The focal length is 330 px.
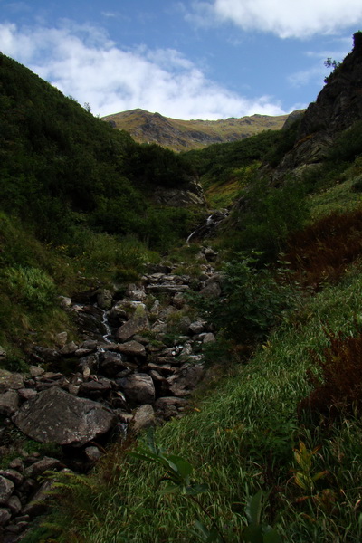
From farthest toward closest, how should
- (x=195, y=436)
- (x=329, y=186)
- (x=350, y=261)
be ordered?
(x=329, y=186) → (x=350, y=261) → (x=195, y=436)

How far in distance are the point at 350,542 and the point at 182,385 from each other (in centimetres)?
418

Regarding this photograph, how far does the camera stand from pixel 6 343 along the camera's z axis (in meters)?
5.88

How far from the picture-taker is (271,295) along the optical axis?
5113 mm

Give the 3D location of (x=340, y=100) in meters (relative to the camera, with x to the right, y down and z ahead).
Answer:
(12.20, -13.10, 25.38)

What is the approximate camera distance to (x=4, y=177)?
11.2 m

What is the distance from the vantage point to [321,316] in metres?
4.55

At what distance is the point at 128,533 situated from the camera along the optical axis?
86.1 inches

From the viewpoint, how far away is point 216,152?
6309cm

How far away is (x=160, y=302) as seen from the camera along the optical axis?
10117 mm

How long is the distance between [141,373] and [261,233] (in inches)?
247

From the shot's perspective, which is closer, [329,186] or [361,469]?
[361,469]

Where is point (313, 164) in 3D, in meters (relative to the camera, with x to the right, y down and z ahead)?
(8.31, -6.72, 20.81)

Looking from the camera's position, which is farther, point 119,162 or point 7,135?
point 119,162

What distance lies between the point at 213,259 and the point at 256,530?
15.6m

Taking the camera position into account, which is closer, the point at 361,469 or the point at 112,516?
the point at 361,469

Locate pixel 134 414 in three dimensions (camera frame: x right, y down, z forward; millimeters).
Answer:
(-647, 1978, 4609)

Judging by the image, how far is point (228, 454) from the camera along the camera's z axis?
258 centimetres

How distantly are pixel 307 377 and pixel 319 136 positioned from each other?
25325 mm

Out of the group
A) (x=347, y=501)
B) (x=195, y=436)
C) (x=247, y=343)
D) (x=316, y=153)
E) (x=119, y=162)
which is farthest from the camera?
(x=119, y=162)

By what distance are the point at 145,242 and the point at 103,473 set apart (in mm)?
14602

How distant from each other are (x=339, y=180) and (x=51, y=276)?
1322cm

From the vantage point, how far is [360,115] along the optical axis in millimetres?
23547
